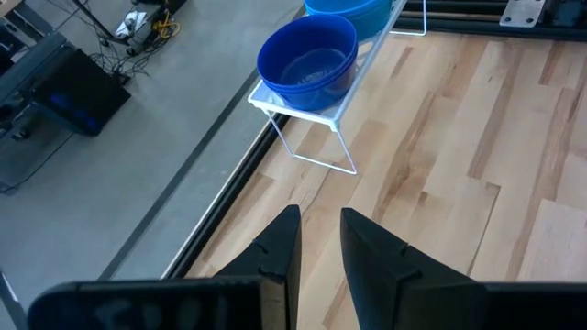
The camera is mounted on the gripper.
Relative to the end effector, the rack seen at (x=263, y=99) falls on the left.
The up/down offset of the blue bowl seen at (x=306, y=67) from the tool axis, in the gripper frame, is 4.6 centimeters up.
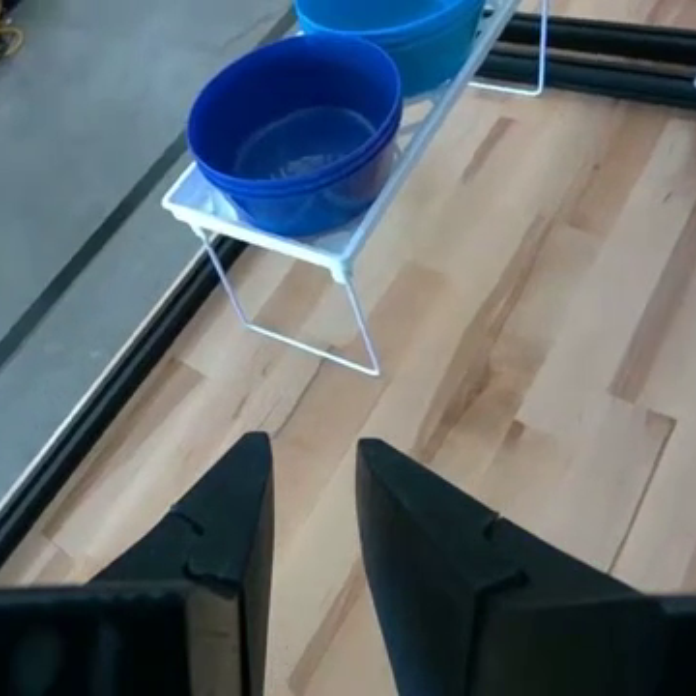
Relative to the end effector, the rack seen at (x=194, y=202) falls on the left.
The up/down offset of the rack from the tool axis, in the gripper frame, is 1.1 centimeters up.
